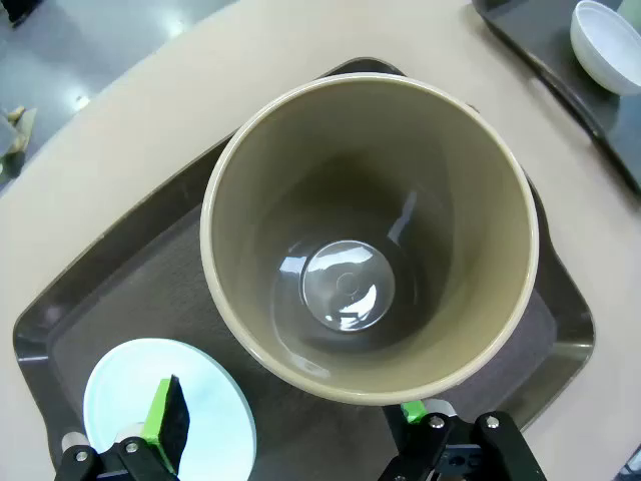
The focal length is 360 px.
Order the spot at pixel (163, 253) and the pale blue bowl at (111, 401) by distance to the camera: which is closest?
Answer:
The pale blue bowl at (111, 401).
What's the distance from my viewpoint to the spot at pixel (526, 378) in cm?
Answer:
~22.3 centimeters.
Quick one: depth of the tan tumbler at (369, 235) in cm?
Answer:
~21.0 centimeters.
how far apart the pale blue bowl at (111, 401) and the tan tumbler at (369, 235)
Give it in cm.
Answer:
~19.4 centimeters.
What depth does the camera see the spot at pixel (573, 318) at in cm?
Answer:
~21.8 centimeters.
